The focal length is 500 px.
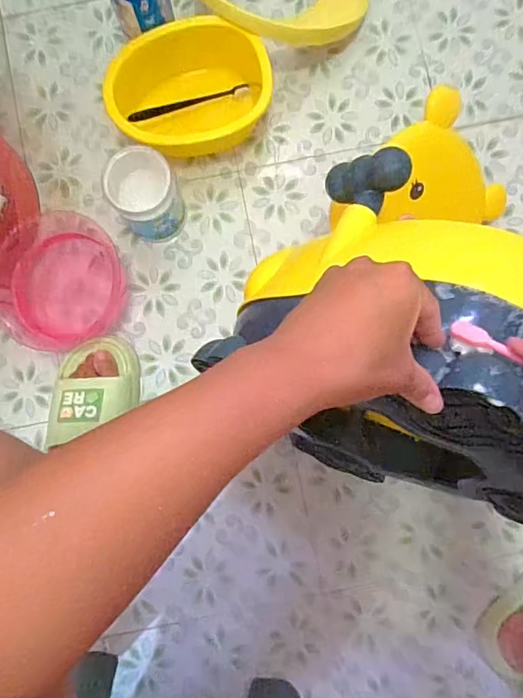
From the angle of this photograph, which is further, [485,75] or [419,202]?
[485,75]

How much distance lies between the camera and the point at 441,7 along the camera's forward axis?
757mm

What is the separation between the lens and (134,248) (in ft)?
2.380

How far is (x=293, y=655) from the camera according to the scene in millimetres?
680

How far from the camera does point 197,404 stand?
0.239 m

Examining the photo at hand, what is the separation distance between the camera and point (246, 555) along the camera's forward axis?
0.691 meters

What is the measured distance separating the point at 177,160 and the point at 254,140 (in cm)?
11.6

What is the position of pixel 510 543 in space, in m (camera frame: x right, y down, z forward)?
(0.342, 0.268, 0.689)

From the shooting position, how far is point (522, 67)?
2.477 ft

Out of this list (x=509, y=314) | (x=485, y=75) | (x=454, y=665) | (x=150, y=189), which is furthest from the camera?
(x=485, y=75)

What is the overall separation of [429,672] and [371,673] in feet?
0.256

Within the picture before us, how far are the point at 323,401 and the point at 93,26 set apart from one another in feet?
2.499

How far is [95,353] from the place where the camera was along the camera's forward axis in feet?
2.208

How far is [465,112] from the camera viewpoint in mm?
744

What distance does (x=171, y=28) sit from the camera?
0.656m

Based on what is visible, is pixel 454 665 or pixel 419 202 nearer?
pixel 419 202

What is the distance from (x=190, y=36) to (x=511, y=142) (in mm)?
483

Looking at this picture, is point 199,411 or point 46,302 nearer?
point 199,411

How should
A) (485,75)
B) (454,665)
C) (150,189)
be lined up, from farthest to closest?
1. (485,75)
2. (454,665)
3. (150,189)

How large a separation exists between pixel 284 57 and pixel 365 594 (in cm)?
77.4

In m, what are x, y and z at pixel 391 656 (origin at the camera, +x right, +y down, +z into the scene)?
(0.176, 0.417, 0.681)

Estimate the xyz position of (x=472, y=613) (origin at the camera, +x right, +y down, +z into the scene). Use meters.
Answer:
(0.284, 0.357, 0.677)

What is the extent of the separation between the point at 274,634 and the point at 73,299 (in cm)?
54.1
